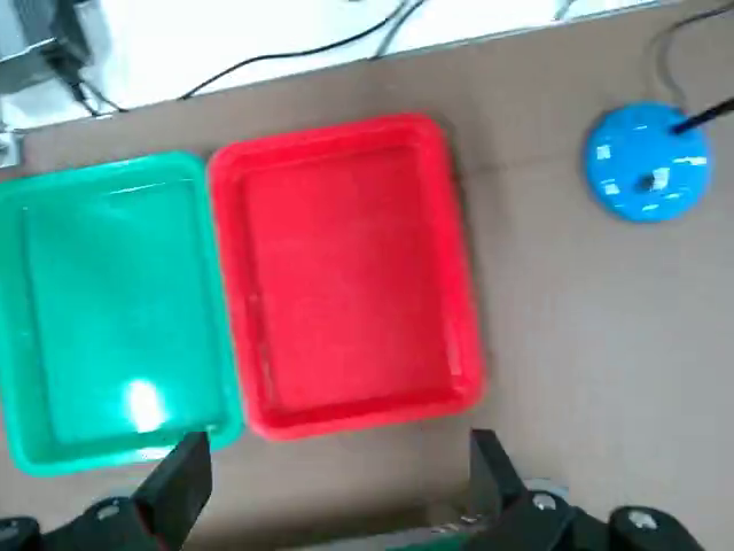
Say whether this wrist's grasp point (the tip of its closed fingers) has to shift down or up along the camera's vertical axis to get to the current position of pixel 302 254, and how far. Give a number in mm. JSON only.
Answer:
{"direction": "up", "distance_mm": 82}

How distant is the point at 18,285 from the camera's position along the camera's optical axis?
50.9 centimetres

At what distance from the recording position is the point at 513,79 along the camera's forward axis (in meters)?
0.523

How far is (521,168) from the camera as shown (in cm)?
51.9

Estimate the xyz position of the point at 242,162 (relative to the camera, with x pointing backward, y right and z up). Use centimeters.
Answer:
(-50.0, -14.2, 13.0)

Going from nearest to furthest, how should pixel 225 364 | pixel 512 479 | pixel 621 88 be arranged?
pixel 512 479 < pixel 225 364 < pixel 621 88

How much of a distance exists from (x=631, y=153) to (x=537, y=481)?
0.389 m

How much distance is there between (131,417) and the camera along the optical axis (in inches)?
20.14

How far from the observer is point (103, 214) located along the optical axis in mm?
520

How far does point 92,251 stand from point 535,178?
527 mm

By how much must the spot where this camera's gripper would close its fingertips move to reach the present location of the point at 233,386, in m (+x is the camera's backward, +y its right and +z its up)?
(-0.330, -0.140, -0.065)

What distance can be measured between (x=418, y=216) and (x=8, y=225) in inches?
18.67

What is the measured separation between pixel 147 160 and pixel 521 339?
47.3cm

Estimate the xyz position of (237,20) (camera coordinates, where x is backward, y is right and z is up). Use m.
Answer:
(-0.527, -0.156, 0.308)

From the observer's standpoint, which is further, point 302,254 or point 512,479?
point 302,254

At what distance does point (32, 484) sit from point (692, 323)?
2.585 ft

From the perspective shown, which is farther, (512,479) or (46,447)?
(46,447)

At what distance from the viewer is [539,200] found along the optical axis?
51.8 cm

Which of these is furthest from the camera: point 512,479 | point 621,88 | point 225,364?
point 621,88

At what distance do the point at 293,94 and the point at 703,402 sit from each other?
59.7cm

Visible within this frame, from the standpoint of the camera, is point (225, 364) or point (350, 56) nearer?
point (225, 364)

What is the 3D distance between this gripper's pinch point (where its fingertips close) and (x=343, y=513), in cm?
41.2

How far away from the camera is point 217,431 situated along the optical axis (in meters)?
0.491

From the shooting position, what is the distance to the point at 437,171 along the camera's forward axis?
0.489m

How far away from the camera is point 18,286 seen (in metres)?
0.509

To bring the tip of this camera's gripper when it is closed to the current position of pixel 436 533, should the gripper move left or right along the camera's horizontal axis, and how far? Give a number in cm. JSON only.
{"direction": "right", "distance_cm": 7.6}

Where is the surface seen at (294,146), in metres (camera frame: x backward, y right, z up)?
(-0.491, -0.082, 0.145)
